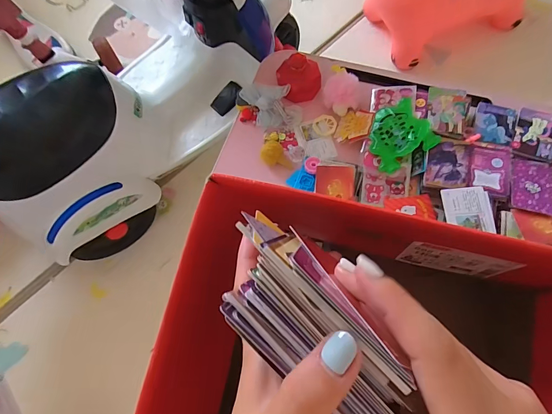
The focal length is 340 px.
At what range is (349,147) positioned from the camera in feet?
1.908

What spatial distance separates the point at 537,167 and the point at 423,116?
193 millimetres

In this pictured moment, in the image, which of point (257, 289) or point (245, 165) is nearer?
point (257, 289)

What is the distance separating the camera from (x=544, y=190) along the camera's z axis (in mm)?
495

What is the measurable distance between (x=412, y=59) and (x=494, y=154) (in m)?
0.508

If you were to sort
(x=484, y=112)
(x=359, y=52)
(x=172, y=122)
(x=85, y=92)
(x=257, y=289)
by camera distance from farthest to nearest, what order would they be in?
1. (x=359, y=52)
2. (x=172, y=122)
3. (x=85, y=92)
4. (x=484, y=112)
5. (x=257, y=289)

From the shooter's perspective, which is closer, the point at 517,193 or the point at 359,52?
the point at 517,193

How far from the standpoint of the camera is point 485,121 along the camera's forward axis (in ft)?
1.812

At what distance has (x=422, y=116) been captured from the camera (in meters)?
0.561

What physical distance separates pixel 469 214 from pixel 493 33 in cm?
79.8

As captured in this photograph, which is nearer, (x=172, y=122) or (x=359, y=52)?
(x=172, y=122)

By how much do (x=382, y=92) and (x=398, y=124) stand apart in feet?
0.260

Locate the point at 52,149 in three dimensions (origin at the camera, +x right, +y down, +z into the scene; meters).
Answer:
(-0.398, -0.103, 0.638)

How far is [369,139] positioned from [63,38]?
3.251 feet

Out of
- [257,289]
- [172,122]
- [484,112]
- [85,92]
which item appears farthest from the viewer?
[172,122]

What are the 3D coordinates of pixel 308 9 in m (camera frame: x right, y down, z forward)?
(0.105, -0.614, 1.053)

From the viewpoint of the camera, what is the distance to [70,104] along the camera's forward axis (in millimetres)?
630

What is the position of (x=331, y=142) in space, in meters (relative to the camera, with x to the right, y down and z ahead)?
(0.100, -0.114, 0.600)

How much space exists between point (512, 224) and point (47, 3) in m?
1.447

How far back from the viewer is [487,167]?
0.515 metres

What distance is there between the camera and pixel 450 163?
0.523 metres

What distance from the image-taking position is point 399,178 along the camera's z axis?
534 millimetres

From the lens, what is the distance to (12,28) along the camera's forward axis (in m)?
0.818
